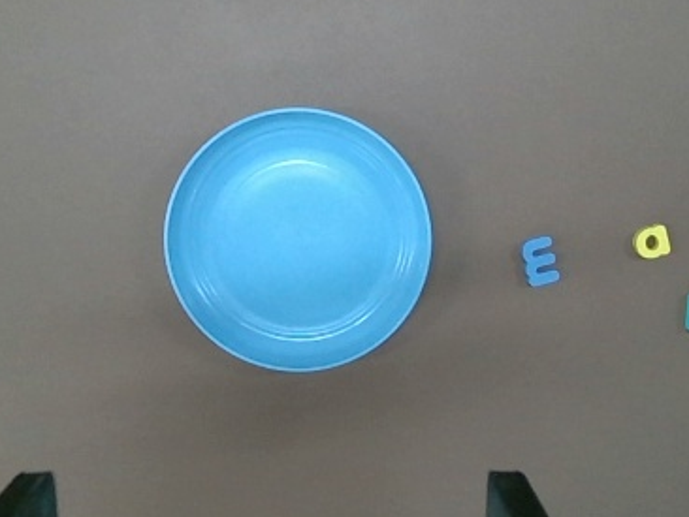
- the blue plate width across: 7.7 inches
